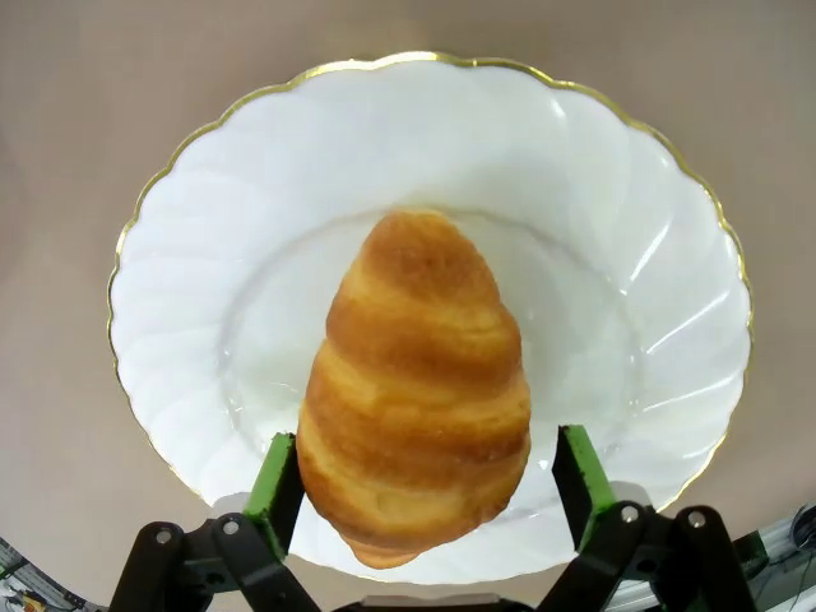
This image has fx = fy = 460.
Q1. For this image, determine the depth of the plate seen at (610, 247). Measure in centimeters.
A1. 11.0 centimeters

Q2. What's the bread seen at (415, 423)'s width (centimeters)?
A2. 5.7 centimeters

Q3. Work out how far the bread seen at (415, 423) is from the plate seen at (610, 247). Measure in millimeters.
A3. 66 millimeters

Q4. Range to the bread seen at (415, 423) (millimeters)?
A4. 105 millimeters

